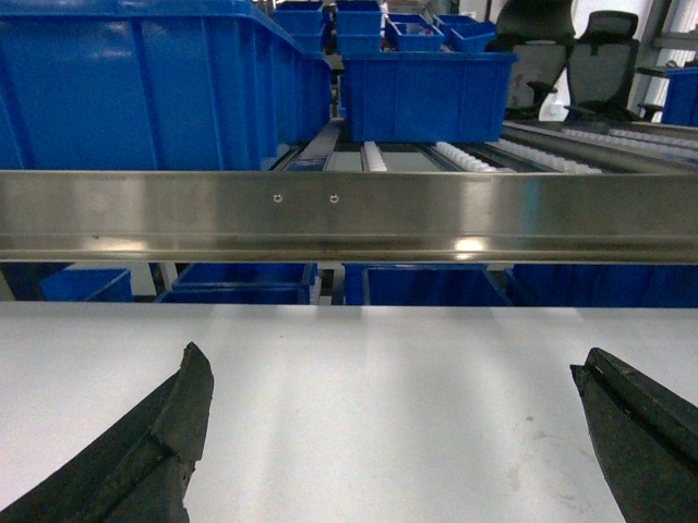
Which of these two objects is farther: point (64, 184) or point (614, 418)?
point (64, 184)

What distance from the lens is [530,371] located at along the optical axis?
18.20 inches

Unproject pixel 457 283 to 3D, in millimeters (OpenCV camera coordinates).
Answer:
(282, 35, 1264)

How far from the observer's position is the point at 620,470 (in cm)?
8.6

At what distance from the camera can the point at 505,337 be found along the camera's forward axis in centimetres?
50.9

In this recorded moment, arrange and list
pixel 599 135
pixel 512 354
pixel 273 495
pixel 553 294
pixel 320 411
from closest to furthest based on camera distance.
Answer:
pixel 273 495
pixel 320 411
pixel 512 354
pixel 553 294
pixel 599 135

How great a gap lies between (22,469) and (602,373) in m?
0.442

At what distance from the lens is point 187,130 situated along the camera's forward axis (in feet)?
1.427

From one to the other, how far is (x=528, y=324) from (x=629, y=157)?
0.425 meters

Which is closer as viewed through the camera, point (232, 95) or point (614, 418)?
point (614, 418)

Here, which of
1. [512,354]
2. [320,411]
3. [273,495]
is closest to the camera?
[273,495]

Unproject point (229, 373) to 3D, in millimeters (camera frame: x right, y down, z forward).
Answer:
(-133, 105, 453)

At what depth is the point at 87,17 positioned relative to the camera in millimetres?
387

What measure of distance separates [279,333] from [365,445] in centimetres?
17.9

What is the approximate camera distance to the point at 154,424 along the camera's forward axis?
7.9 cm

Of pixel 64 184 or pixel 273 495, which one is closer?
pixel 273 495

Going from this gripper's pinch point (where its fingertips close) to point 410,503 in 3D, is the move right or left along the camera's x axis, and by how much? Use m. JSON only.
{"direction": "right", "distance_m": 0.031}

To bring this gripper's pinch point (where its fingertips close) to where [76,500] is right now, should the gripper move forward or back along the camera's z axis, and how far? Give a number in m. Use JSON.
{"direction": "back", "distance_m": 0.035}

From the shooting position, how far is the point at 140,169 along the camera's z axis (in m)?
0.453

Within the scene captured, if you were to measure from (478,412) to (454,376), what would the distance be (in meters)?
0.049

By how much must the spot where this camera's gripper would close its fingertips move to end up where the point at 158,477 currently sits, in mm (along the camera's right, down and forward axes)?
(-45, 15, -20)

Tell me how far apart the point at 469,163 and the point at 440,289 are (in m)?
0.622

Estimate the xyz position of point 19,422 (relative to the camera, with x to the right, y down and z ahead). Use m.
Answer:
(-0.309, 0.137, 0.400)

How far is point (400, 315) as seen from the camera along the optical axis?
0.540 metres

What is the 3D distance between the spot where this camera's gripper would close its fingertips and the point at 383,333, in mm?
414

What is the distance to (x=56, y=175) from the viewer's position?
1.383 feet

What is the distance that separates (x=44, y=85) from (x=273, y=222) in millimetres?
248
